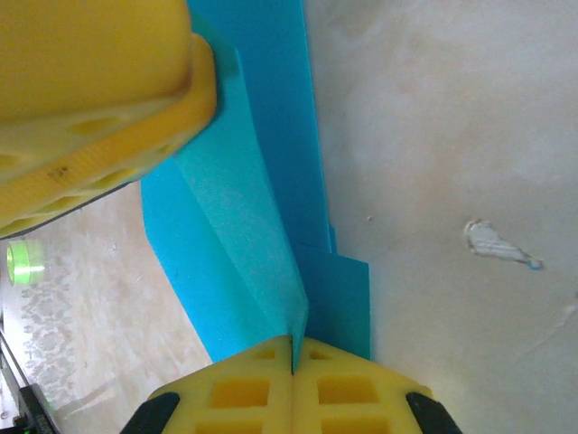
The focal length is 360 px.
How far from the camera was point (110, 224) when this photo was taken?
0.191m

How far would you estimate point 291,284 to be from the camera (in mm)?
85

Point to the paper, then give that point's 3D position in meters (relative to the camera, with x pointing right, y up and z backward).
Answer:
(245, 208), at (-0.011, 0.003, -0.087)

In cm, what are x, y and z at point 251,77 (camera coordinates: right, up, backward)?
(-0.9, 3.6, -8.9)

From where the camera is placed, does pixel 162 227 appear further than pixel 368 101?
Yes

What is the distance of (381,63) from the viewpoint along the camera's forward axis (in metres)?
0.075

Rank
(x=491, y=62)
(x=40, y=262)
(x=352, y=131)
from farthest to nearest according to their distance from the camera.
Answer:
(x=40, y=262), (x=352, y=131), (x=491, y=62)

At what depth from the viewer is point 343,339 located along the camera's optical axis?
0.274ft

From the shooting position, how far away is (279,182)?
90 millimetres

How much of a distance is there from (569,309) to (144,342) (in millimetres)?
166

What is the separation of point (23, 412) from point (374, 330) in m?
0.453

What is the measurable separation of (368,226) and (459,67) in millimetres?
36

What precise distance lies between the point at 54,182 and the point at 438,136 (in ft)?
0.229

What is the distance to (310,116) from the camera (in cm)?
8.8

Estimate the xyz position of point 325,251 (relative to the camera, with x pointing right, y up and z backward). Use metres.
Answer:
(0.009, -0.007, -0.086)

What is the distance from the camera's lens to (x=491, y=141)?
62mm

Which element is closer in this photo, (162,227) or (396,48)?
(396,48)

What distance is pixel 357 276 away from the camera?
0.081 m
